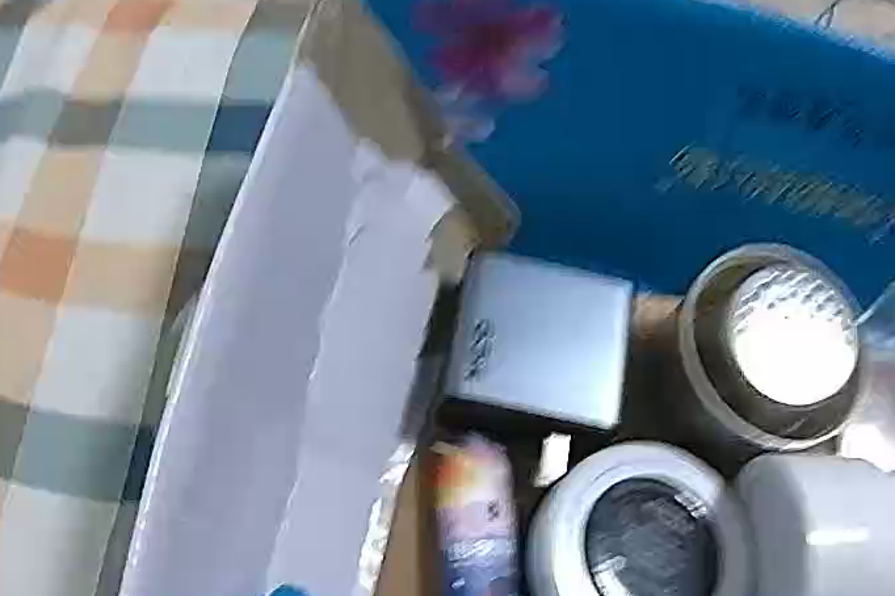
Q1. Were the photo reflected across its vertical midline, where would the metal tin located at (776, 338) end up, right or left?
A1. left

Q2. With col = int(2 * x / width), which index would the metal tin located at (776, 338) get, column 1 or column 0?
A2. column 1

